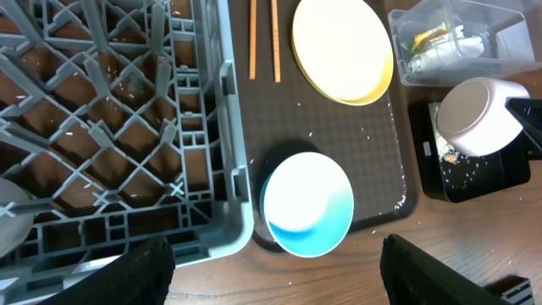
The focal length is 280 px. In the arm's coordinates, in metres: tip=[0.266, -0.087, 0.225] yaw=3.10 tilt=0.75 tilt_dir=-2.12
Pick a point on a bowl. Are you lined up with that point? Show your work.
Bowl: at (307, 194)
Going straight down, the gripper lands at: (184, 217)
Offset right in the picture ≈ 0.155 m
Offset up in the picture ≈ 0.028 m
Picture right, in the arm's axes = (cos(yaw), sin(yaw)) = (cos(3.10), sin(3.10)) = (-0.999, 0.042)
Picture up, in the arm's axes = (-sin(yaw), cos(yaw)) = (-0.042, -0.999)
Move = offset right × picture right + offset up × picture up = 0.155 × (-0.999, 0.042) + 0.028 × (-0.042, -0.999) = (-0.156, -0.021) m
New position = tip + move = (0.266, -0.087) + (-0.156, -0.021) = (0.110, -0.108) m
Distance to move = √((-0.156)² + (-0.021)²) = 0.157 m
Lined up (within 0.02 m)? 0.157 ≥ 0.02, so no
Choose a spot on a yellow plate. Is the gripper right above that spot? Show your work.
Yellow plate: at (340, 35)
Going straight down, the gripper lands at: (184, 217)
Offset right in the picture ≈ 0.214 m
Offset up in the picture ≈ 0.276 m
Picture right, in the arm's axes = (cos(yaw), sin(yaw)) = (cos(3.10), sin(3.10)) = (-0.999, 0.042)
Picture up, in the arm's axes = (-sin(yaw), cos(yaw)) = (-0.042, -0.999)
Move = offset right × picture right + offset up × picture up = 0.214 × (-0.999, 0.042) + 0.276 × (-0.042, -0.999) = (-0.225, -0.267) m
New position = tip + move = (0.266, -0.087) + (-0.225, -0.267) = (0.041, -0.354) m
Distance to move = √((-0.225)² + (-0.267)²) = 0.349 m
Lined up (within 0.02 m)? 0.349 ≥ 0.02, so no
